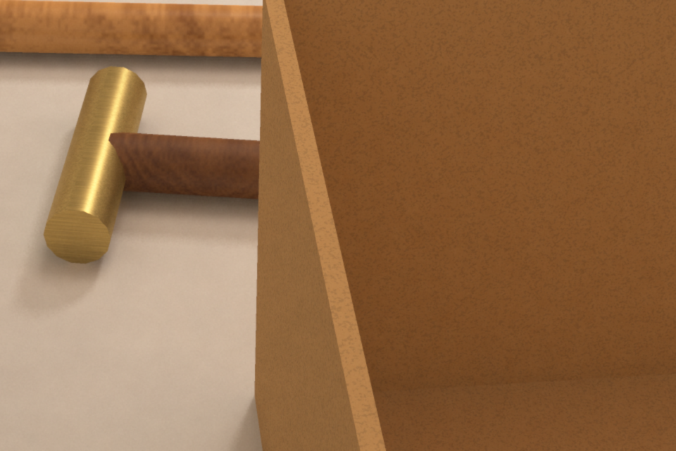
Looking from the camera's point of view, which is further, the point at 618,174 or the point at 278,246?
the point at 618,174

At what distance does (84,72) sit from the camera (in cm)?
81.0

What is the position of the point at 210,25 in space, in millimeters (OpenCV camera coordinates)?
(-60, -95, 809)

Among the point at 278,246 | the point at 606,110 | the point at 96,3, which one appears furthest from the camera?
the point at 96,3

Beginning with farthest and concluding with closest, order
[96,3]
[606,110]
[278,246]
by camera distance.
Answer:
1. [96,3]
2. [606,110]
3. [278,246]

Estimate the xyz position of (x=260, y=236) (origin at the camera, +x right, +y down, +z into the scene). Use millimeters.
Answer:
(-26, 4, 581)

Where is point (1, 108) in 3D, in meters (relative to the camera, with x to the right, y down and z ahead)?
(-0.154, -0.054, 0.782)

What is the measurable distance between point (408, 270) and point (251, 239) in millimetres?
125

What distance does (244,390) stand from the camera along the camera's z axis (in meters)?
0.635

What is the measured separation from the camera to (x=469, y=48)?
55.0cm

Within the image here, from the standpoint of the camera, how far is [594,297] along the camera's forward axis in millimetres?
620

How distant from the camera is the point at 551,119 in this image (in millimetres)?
571

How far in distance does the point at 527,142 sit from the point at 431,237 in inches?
1.91

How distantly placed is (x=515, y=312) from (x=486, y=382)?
3.4 centimetres

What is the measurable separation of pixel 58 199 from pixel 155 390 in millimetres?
100

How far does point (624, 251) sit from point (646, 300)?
0.026 m

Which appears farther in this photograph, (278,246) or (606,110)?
(606,110)

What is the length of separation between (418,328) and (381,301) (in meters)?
0.020

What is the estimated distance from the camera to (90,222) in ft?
2.229

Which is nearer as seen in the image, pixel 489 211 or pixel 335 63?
pixel 335 63

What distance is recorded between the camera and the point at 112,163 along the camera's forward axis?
0.709 m

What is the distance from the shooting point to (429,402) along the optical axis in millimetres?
630

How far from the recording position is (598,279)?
0.615 metres
